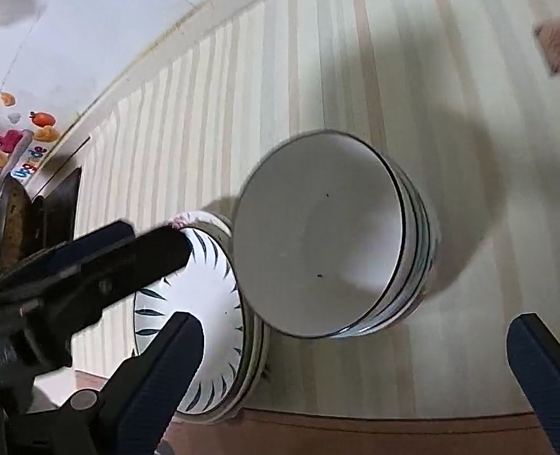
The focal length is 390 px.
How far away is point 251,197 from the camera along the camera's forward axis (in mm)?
238

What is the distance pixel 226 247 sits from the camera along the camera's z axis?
13.02 inches

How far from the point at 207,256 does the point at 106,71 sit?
1.307ft

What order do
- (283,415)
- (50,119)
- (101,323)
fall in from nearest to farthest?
(283,415) < (101,323) < (50,119)

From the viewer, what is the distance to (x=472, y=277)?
231 mm

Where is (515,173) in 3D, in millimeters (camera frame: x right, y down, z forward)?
(149, -34, 219)

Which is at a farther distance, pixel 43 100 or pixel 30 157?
pixel 30 157

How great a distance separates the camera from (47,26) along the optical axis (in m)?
0.437

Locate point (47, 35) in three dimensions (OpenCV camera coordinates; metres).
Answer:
(-0.352, -0.263, 0.454)

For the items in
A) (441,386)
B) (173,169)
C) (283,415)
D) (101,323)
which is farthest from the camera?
(101,323)

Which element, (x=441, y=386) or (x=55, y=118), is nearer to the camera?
(x=441, y=386)

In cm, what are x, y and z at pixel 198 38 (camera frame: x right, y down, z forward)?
(-12.0, -25.1, 48.7)

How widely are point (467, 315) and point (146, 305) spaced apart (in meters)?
0.312

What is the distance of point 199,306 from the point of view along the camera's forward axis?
0.367 metres

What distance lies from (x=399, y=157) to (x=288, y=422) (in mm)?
236

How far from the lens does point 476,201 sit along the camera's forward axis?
9.26 inches

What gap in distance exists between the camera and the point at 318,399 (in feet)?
0.967

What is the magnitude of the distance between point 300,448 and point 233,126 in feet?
1.045

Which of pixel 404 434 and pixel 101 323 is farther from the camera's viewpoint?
pixel 101 323

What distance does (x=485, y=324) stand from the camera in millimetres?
220

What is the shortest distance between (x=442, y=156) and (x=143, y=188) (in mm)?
400

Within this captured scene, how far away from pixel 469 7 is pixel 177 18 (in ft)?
1.230

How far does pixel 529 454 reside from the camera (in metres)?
0.183
